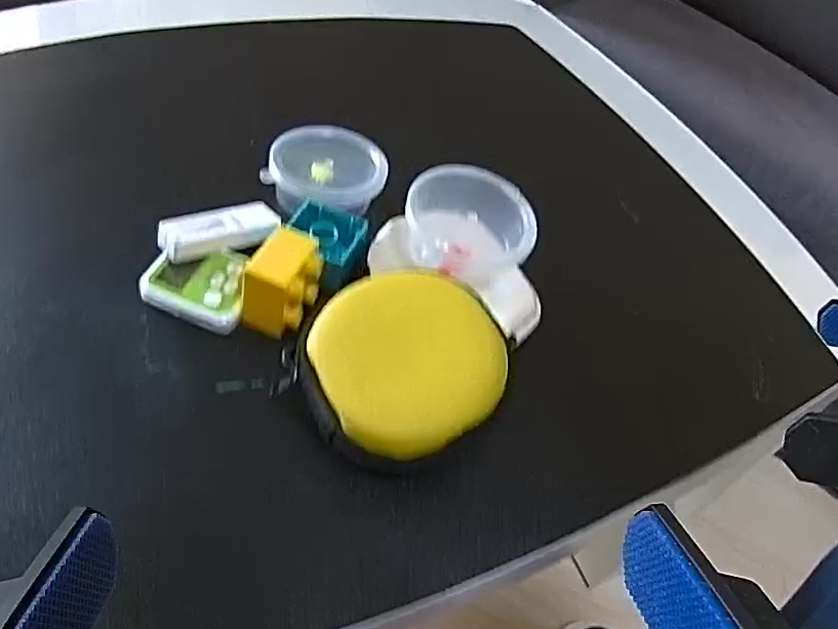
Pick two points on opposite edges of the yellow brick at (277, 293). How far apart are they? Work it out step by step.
Physical size: about 4.5 cm
Endpoints: (269, 336), (290, 228)
Size in the image = sqrt((290 - 269)^2 + (336 - 228)^2) = 110 px
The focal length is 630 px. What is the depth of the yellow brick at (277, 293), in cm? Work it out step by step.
Depth = focal length * physical size / size in the image = 630 * 4.5 / 110 = 25.8 cm
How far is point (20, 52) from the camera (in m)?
0.385
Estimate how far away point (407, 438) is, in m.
0.212
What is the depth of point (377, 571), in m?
0.207
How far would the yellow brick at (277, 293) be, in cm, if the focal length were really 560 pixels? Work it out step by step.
Depth = focal length * physical size / size in the image = 560 * 4.5 / 110 = 22.9 cm
